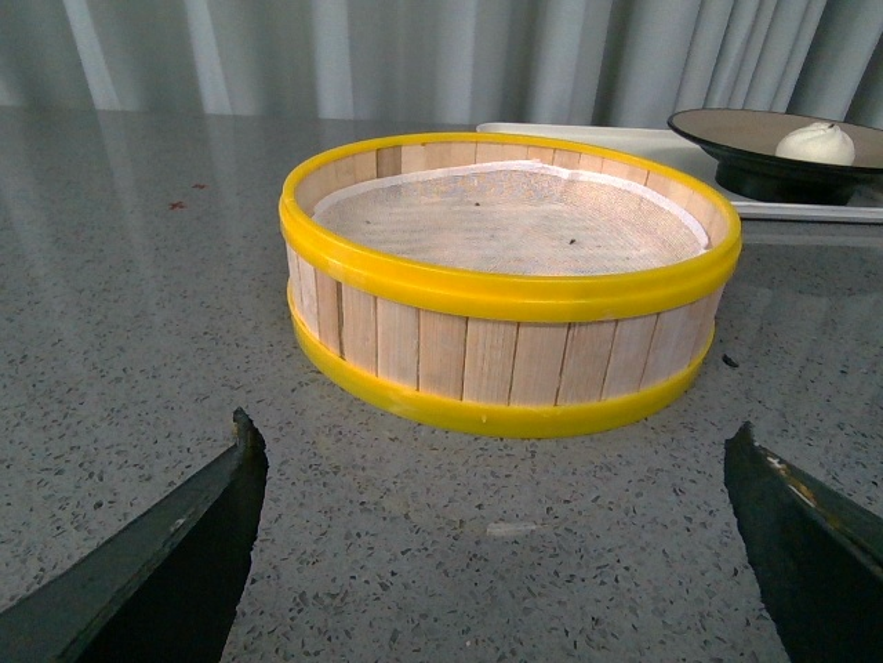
What is the projected distance from the fingertips to the steamer basket @ (483,352) along the approach direction? Tell me briefly. -> About 9.0 cm, forward only.
